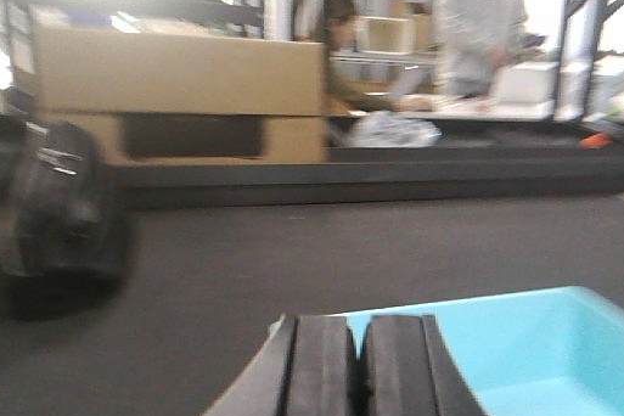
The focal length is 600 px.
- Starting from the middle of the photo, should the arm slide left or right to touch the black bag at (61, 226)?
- left
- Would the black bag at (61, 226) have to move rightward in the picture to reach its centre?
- yes
